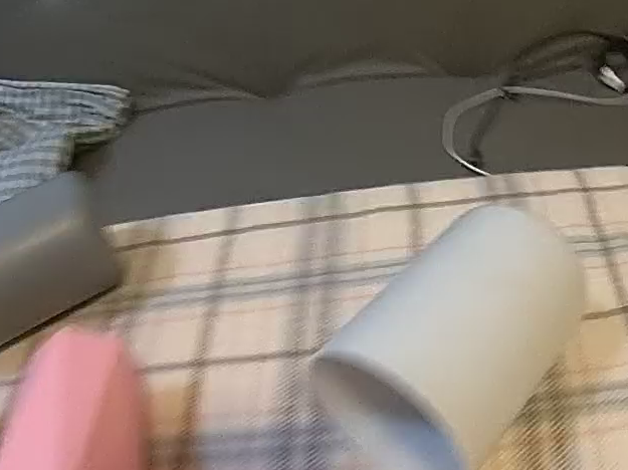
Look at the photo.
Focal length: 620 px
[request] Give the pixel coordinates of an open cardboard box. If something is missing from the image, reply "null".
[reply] null
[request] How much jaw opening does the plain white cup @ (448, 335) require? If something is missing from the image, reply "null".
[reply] Side to side, the width of the plain white cup @ (448, 335) is about 65mm.
